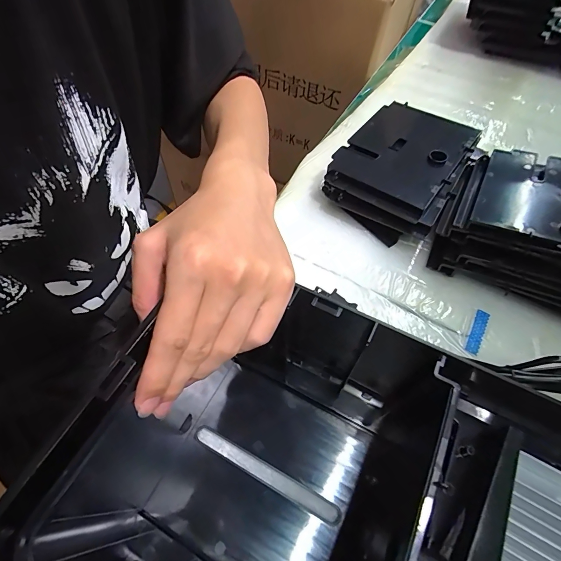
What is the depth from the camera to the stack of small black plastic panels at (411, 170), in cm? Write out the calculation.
Edges: (428, 112), (370, 221)
Real size across the view ≈ 15.2 cm
Size in pixels = sqrt((428 - 370)^2 + (221 - 112)^2) = 123 px
Focal length ≈ 350 px
Distance from the camera = focal length * real size / size in pixels = 350 * 15.2 / 123 = 43.3 cm
